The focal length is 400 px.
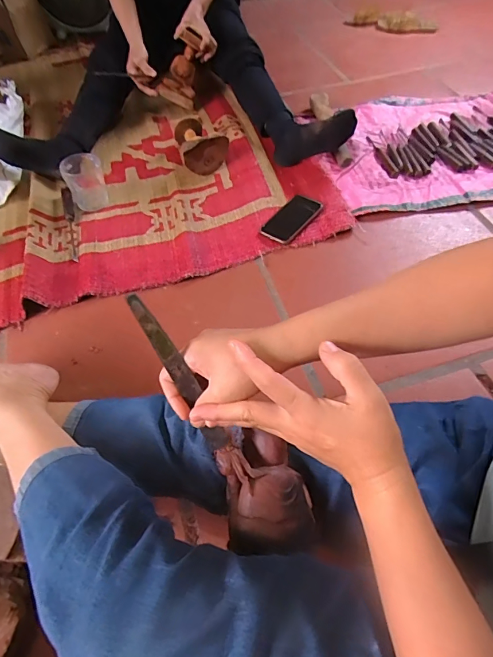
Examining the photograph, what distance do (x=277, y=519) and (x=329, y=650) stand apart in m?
0.116

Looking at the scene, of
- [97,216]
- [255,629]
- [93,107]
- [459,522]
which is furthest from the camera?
[93,107]

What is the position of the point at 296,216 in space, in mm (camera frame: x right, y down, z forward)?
(113, -250, 908)

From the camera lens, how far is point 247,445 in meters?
0.423

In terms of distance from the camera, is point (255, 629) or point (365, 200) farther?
point (365, 200)

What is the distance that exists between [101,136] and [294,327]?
3.392 ft

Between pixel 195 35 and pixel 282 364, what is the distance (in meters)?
1.136

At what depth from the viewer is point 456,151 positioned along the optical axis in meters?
1.021

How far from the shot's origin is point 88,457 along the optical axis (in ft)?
1.457

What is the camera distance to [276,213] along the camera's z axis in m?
0.917

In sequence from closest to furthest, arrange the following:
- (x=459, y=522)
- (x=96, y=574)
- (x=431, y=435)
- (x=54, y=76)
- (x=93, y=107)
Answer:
1. (x=96, y=574)
2. (x=459, y=522)
3. (x=431, y=435)
4. (x=93, y=107)
5. (x=54, y=76)

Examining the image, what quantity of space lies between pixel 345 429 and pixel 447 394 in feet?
1.561

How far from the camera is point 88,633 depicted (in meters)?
0.274

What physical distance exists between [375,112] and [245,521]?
1.146m

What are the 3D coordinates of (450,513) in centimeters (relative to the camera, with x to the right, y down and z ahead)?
(18.0, 16.4, 35.8)

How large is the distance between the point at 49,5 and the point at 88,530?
1.852 metres

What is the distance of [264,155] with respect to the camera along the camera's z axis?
105.0cm

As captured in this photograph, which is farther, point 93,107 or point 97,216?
point 93,107

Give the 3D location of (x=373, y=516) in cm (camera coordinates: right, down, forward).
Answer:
(9.0, 13.3, 28.8)

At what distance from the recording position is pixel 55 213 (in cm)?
96.5

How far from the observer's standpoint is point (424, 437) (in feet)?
1.408

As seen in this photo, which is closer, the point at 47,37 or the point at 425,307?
the point at 425,307

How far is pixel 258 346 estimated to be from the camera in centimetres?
32.8
